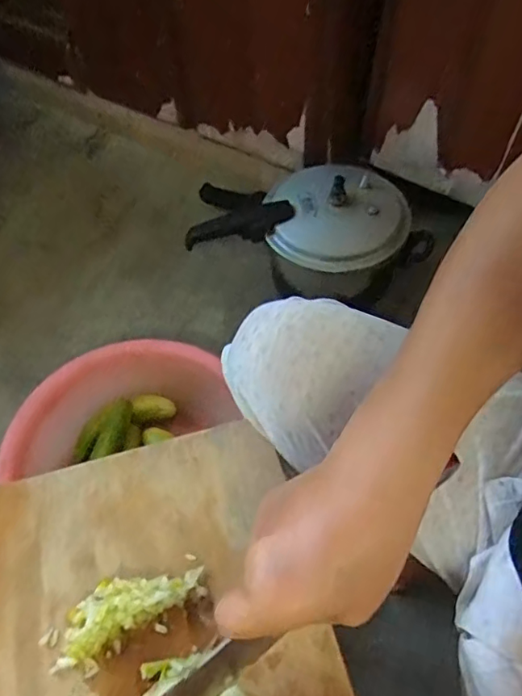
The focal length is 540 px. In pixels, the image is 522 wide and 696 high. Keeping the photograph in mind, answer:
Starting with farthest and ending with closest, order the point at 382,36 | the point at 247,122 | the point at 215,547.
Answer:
the point at 247,122 → the point at 382,36 → the point at 215,547

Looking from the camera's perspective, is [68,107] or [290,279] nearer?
[290,279]

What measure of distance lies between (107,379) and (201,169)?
1.883ft

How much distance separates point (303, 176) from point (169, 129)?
0.368 metres

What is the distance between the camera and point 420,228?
939mm

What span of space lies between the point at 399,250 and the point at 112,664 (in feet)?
2.426

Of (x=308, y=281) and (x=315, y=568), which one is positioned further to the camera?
(x=308, y=281)

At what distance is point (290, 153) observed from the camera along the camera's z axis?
1021 millimetres

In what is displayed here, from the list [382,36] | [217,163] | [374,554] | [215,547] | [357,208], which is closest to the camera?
[374,554]

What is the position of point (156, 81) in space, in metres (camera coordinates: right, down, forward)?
(-0.206, -0.527, 1.100)

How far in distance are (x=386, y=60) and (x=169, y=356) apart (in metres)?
0.513

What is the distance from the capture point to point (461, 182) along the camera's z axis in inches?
38.01

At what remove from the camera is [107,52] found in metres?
1.115

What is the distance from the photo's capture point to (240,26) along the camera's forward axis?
2.843 feet

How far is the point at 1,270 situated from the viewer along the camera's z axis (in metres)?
1.012

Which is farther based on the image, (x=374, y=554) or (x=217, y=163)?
(x=217, y=163)

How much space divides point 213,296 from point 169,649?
71.3 cm

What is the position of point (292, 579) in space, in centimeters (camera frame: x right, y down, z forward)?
(1.5, 10.9, 25.1)

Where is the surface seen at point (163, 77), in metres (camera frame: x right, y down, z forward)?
(-0.190, -0.526, 1.080)

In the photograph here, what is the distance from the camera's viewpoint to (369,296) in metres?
0.983

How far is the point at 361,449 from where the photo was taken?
0.273m

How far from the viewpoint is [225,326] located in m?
1.027

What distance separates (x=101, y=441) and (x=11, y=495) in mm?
390
